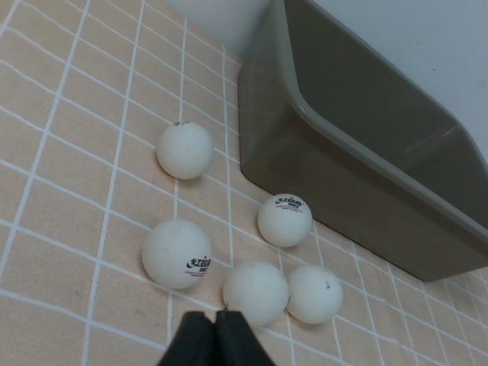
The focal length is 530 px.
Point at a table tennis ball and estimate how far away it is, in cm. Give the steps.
Location: (284, 218)
Opposite edges: (265, 239), (303, 201)
Size in pixels = √((303 − 265)² + (239 − 201)²) = 54 px
Physical size ≈ 3.9 cm
Distance = focal length × physical size ÷ size in pixels = 530 × 3.9 ÷ 54 = 38.3 cm
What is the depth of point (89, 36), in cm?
41.8
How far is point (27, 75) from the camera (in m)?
0.346
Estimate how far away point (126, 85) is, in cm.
41.0
